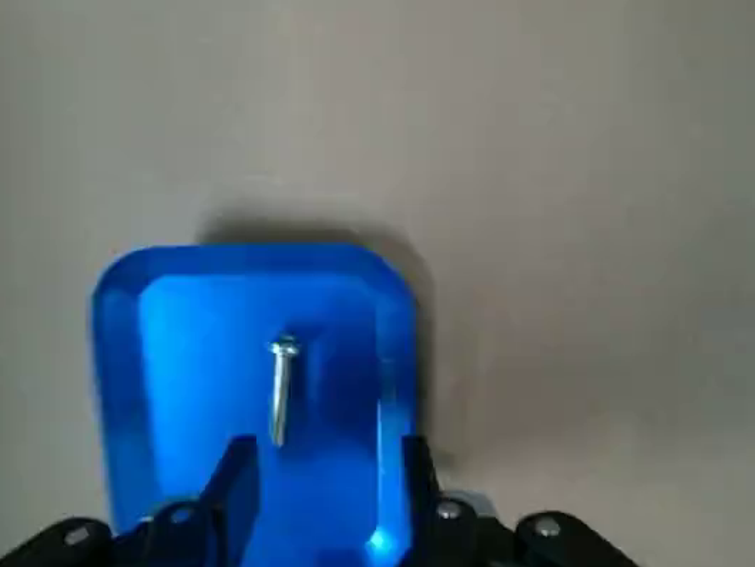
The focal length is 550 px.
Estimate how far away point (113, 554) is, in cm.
10.3
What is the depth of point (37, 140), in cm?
17.9
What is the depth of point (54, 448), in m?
0.205
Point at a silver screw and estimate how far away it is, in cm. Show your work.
Pixel: (284, 348)
Edges: (285, 335), (285, 426)
Size in the image = 426 − 335 = 91 px
True size ≈ 2.8 cm
Depth = focal length × true size ÷ size in the image = 550 × 2.8 ÷ 91 = 16.9 cm
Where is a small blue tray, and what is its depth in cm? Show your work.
Pixel: (190, 318)
Edges: (101, 418), (415, 418)
Size in the image = 415 − 101 = 314 px
True size ≈ 9.7 cm
Depth = focal length × true size ÷ size in the image = 550 × 9.7 ÷ 314 = 17.0 cm
